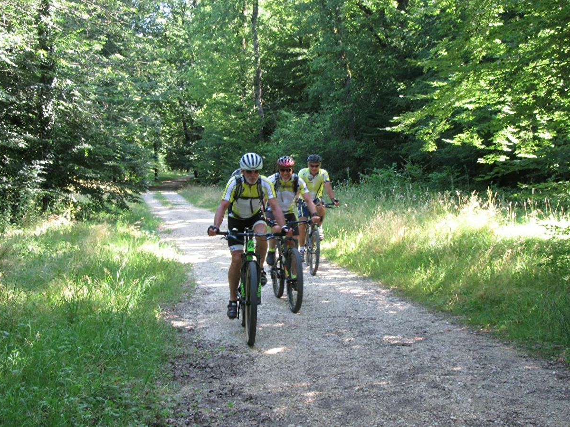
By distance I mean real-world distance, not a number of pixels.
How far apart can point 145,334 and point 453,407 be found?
3.12 m

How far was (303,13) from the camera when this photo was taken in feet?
84.2

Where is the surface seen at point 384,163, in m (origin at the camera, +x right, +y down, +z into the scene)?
(4.22, -2.09, 21.52)

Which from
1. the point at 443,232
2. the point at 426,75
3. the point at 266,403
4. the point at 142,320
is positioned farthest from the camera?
the point at 426,75

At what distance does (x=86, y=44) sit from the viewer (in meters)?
13.7

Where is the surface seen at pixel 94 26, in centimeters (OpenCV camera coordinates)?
(-522, -517, 1467)

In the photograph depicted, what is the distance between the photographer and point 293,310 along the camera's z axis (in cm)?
657

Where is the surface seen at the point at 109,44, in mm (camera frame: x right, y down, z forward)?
(-8255, -7981, 25085)

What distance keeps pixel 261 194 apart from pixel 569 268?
3824 mm

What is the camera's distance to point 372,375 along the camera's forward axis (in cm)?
438

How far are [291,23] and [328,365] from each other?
29.3 metres

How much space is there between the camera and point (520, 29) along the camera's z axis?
5.73 metres

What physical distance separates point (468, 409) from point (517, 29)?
174 inches

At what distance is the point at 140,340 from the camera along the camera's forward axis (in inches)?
204

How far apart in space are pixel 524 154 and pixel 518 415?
16.4 feet

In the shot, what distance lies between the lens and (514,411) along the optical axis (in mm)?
3571

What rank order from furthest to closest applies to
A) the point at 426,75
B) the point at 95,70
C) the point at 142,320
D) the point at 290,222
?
1. the point at 426,75
2. the point at 95,70
3. the point at 290,222
4. the point at 142,320

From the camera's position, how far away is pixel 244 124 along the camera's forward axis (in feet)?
111

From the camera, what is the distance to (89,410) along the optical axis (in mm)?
3635

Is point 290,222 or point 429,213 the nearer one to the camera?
point 290,222

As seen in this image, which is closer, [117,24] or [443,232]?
[443,232]

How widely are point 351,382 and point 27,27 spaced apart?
11668mm

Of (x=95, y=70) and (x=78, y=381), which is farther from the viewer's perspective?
(x=95, y=70)
